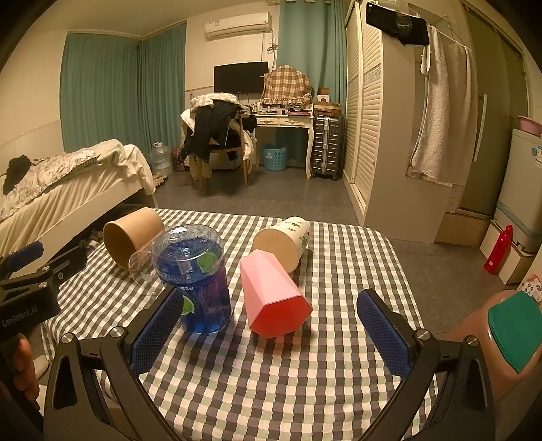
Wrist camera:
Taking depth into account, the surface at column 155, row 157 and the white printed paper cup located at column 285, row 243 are 2.80 meters apart.
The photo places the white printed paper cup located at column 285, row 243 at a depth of 0.27 meters.
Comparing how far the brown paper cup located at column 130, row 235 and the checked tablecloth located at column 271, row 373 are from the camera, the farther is the brown paper cup.
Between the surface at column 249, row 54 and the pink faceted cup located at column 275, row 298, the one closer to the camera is the pink faceted cup located at column 275, row 298.
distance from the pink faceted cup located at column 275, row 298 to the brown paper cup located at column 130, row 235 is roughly 0.23 meters
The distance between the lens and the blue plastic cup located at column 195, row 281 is 0.17 meters.
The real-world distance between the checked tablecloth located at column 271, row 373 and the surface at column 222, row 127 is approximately 1.62 meters.
